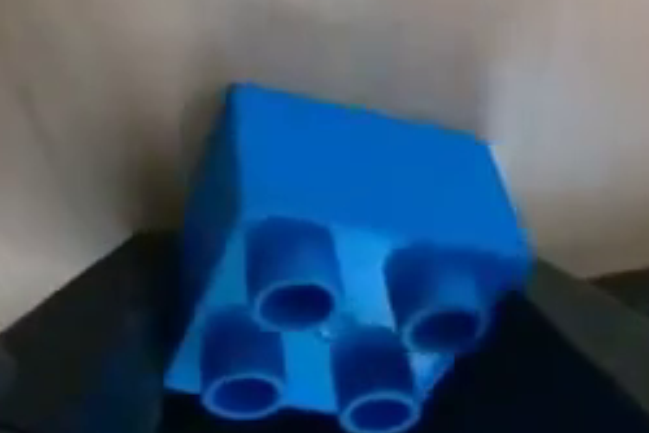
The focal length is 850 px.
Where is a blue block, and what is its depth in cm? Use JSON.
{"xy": [356, 239], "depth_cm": 8.0}
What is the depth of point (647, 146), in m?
0.098
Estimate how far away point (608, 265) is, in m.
0.112
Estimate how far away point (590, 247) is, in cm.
11.0
